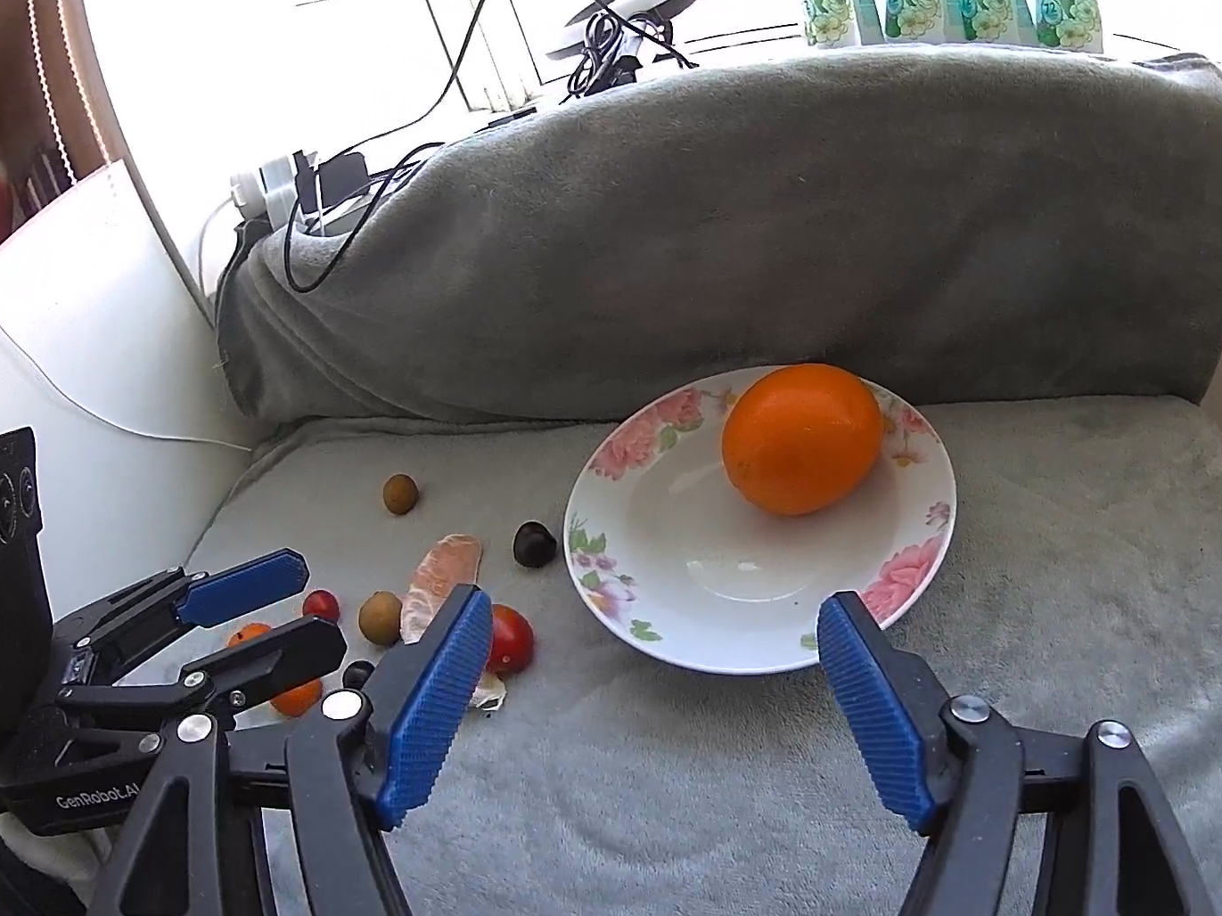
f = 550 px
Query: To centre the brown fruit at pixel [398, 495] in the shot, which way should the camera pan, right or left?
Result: left
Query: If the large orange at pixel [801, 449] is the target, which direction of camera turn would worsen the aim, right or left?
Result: left
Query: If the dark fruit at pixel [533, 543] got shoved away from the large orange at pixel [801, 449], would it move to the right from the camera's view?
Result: no
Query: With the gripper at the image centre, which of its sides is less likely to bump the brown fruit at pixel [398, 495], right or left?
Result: right
